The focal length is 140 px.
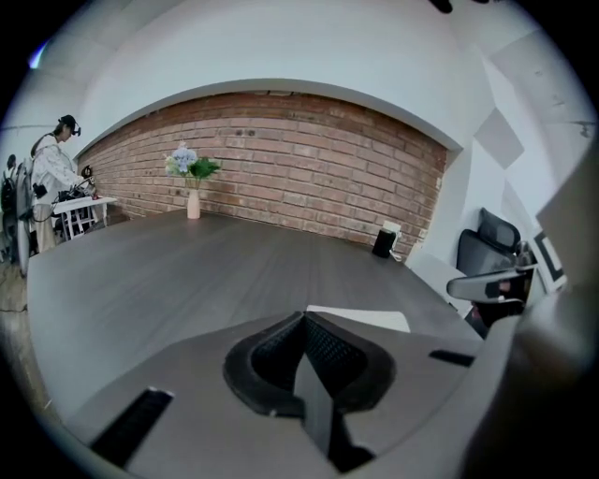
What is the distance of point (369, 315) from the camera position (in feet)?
0.632

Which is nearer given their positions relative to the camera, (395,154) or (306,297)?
(306,297)

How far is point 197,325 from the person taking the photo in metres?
0.150

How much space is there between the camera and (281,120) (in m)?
0.560

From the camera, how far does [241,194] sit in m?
0.679

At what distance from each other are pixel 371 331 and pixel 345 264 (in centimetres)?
38.3

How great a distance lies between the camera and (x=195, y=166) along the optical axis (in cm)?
47.2

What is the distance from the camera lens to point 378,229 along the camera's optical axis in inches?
26.99

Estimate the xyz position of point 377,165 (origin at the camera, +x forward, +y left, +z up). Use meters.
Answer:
(0.593, -0.373, 0.365)

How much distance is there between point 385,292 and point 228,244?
0.458 meters

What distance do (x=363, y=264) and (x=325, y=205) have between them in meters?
0.342

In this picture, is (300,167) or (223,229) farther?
(300,167)

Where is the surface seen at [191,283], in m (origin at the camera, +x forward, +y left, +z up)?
(0.216, 0.204, -0.083)

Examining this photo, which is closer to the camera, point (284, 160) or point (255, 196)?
point (284, 160)

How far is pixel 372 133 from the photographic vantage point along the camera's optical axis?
547 millimetres

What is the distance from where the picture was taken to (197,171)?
494 mm

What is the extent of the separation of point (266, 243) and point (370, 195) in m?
0.544
